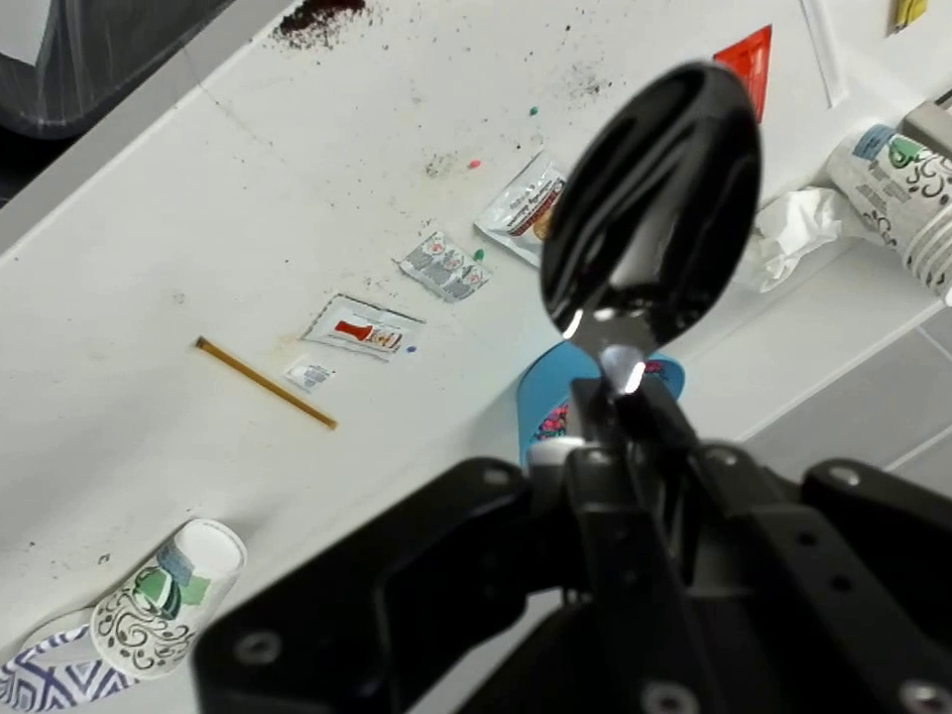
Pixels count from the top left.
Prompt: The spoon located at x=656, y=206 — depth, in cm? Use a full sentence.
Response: The distance between the lens and the spoon located at x=656, y=206 is 15.3cm.

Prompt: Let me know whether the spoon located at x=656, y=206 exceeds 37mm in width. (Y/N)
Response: Y

